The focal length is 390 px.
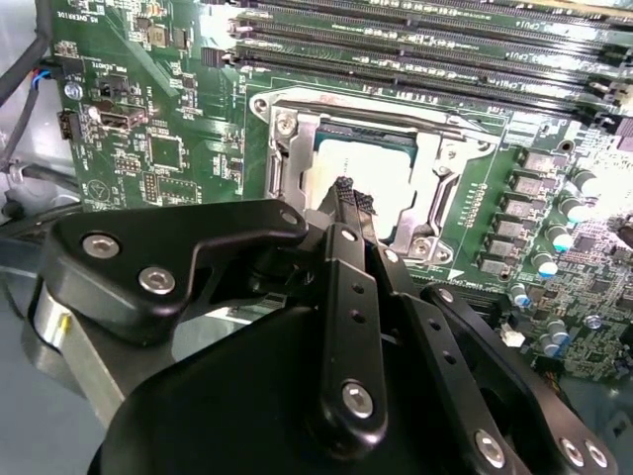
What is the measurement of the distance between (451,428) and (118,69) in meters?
0.18

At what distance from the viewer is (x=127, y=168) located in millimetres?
194

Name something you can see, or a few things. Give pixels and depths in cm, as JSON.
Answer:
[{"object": "cpu socket", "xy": [435, 168], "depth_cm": 16.5}]

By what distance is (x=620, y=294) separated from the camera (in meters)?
0.18

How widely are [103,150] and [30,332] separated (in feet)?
0.45

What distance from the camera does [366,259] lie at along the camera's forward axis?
0.12 meters

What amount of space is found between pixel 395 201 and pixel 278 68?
0.07 metres

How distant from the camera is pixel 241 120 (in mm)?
172

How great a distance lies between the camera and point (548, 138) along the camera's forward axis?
155 millimetres

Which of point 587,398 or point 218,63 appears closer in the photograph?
point 218,63

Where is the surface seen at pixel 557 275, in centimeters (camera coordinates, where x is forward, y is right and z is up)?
(18.6, 11.6, -1.9)

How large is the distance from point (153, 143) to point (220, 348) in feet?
0.47

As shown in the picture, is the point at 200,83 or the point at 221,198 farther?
the point at 221,198

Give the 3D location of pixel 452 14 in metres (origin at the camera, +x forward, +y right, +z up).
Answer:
(0.137, 0.049, 0.078)

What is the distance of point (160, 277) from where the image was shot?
0.07 meters

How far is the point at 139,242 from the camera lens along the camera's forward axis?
78mm

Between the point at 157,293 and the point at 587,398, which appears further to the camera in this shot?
the point at 587,398

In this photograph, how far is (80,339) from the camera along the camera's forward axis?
69 mm
